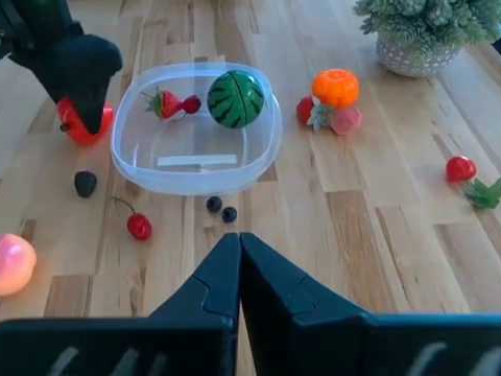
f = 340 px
Determine the left-right offset of the tupperware from the fingertips.
[A] left by 3.0 cm
[B] right by 3.0 cm
A
Would moving the gripper 40 cm in its pointing direction leave it still before the green watermelon ball?
[A] No
[B] Yes
A
Distance and direction, both horizontal and vertical, from the gripper's aim to the strawberry?
[A] left by 5.9 cm, up by 1.3 cm
[B] right by 5.9 cm, up by 1.3 cm
A
The blackberry: nearer than 51 cm to the end effector's fingertips?
[A] No
[B] Yes
B
Camera view: the cherry tomato left or right of the gripper?
[A] left
[B] right
B
Suppose you drive the end effector forward by 62 cm. Would you still come up short of the tupperware?
[A] Yes
[B] No
B
